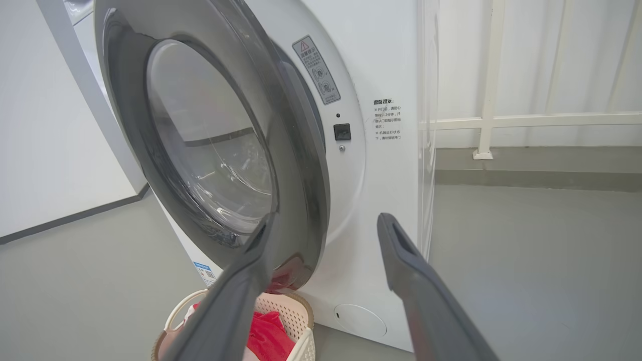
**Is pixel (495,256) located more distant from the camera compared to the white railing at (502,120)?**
no

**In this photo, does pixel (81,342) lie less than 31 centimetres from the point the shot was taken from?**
no

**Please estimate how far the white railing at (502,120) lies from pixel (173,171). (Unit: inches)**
The real-world distance between the white railing at (502,120) and pixel (173,171) is approximately 41.6 inches.

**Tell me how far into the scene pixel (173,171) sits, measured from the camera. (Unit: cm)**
Pixel (173,171) appears at a camera distance of 46.6 centimetres.

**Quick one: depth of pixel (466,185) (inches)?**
From the lens, pixel (466,185) is about 37.9 inches away.

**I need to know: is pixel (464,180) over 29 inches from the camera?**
yes

